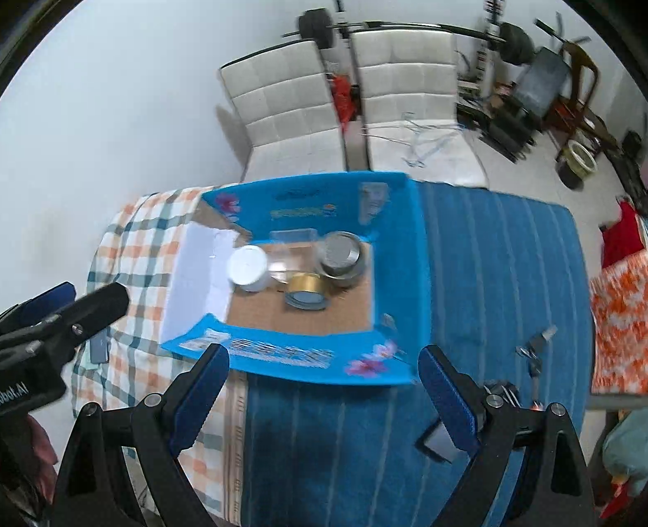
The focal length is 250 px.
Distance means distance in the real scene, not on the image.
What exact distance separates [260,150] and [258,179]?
181 millimetres

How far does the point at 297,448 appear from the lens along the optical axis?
11.53 inches

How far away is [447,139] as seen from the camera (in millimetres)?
808

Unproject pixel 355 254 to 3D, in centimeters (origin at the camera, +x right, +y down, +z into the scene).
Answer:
(4.0, -1.1, 32.2)

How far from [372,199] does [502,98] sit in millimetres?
1611

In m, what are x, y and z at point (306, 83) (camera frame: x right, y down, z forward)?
(-0.065, -0.672, 0.768)

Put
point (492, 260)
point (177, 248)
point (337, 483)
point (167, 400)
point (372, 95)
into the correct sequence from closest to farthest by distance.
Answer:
point (167, 400) < point (337, 483) < point (492, 260) < point (177, 248) < point (372, 95)

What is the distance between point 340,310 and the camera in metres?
0.355

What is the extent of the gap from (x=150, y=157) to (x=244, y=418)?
32.59 inches

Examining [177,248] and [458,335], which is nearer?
[458,335]

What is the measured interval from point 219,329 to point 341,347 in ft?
0.647

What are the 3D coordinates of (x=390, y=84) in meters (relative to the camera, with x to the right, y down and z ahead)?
(0.249, -0.673, 0.752)

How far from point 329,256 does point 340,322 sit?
3.79 inches

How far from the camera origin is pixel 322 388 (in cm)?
32.2

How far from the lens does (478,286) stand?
1.071ft

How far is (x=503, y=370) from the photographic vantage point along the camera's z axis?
10.69 inches

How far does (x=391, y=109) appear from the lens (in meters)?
0.843

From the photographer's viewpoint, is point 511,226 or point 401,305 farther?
point 511,226

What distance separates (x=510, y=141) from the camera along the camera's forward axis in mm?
1104

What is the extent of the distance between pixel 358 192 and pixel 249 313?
0.246 metres

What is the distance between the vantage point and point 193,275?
0.357 m

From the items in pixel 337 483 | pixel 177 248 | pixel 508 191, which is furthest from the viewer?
pixel 508 191

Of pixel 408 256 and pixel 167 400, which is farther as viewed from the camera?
pixel 408 256
